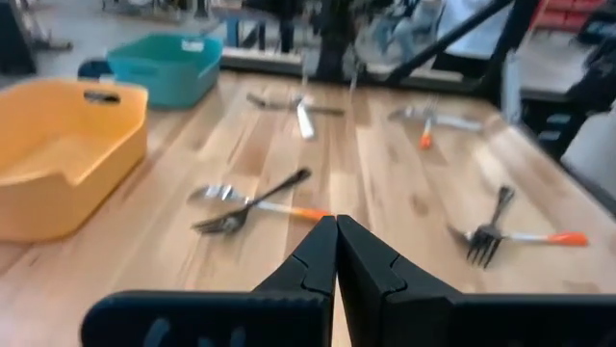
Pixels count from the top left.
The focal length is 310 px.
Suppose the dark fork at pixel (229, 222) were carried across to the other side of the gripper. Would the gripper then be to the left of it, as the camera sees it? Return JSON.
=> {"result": "yes"}
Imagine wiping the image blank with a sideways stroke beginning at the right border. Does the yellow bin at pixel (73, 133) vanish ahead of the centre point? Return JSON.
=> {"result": "no"}
